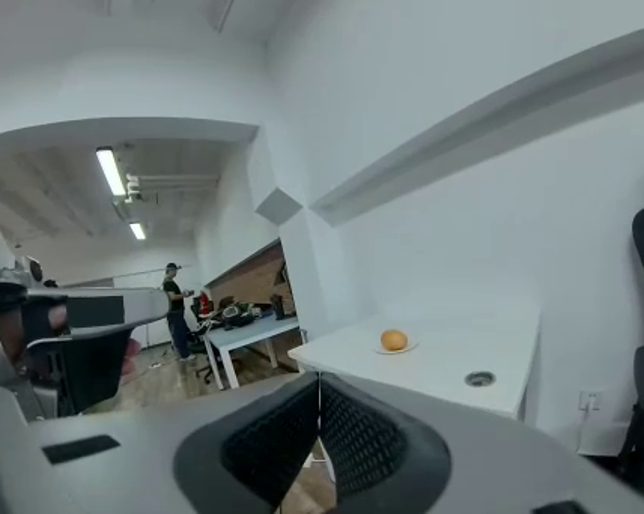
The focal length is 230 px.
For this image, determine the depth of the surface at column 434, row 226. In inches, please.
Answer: The distance between the lens and the surface at column 434, row 226 is 36.7 in.
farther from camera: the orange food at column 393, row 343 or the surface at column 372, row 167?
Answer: Between the orange food at column 393, row 343 and the surface at column 372, row 167, the object deeper in the scene is the surface at column 372, row 167.
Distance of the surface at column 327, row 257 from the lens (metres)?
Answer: In this image, the depth of the surface at column 327, row 257 is roughly 1.413 m.
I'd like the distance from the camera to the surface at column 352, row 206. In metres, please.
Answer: The depth of the surface at column 352, row 206 is 1.314 m.
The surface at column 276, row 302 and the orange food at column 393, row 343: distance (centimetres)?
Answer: The distance of the surface at column 276, row 302 from the orange food at column 393, row 343 is about 126.7 cm.
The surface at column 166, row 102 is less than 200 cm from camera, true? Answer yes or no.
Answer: Yes
